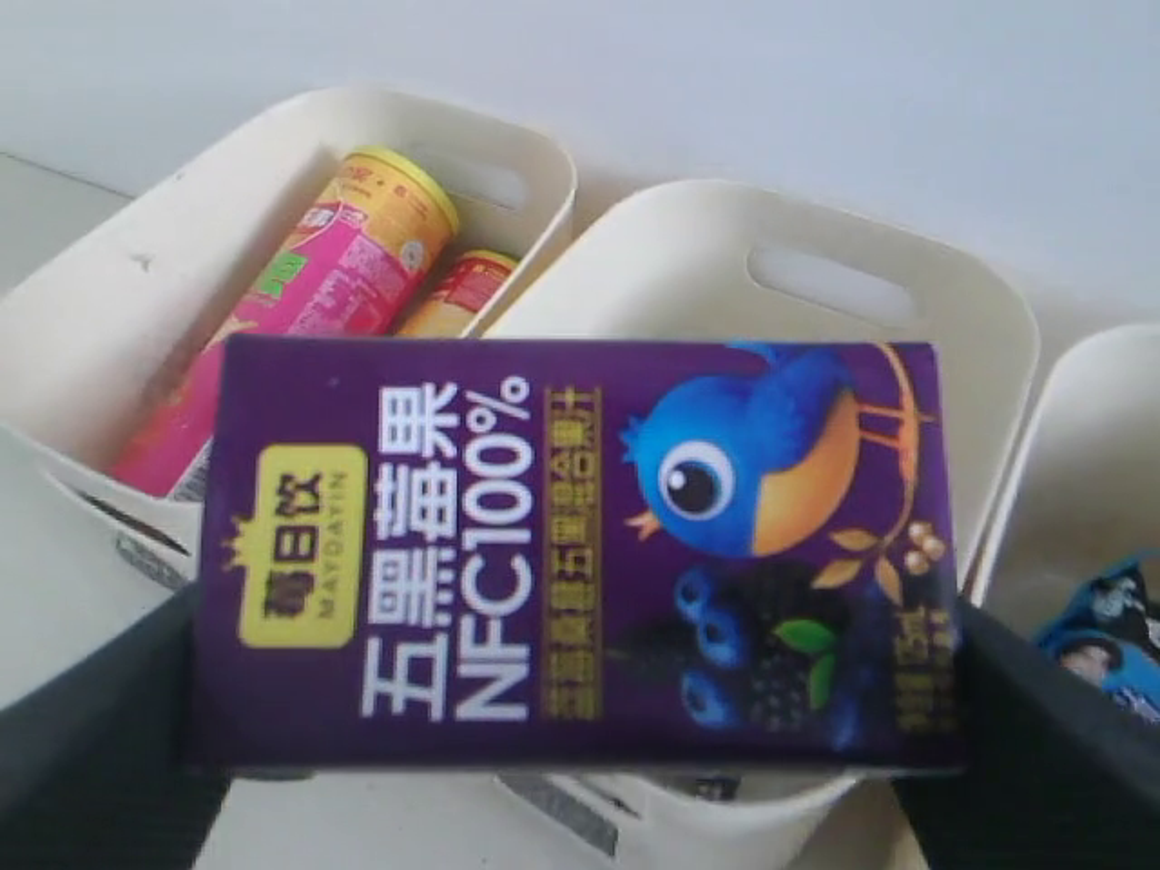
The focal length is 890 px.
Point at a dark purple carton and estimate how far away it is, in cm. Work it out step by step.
Pixel: (490, 553)
Edge pixels: (202, 551), (952, 553)
Size in the image = √((952 − 202)² + (553 − 551)²) = 750 px
Actual size ≈ 7.1 cm
Depth = focal length × actual size ÷ size in the image = 890 × 7.1 ÷ 750 = 8.4 cm
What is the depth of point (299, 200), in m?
0.455
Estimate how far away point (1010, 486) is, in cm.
27.9
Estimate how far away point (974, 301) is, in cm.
35.4
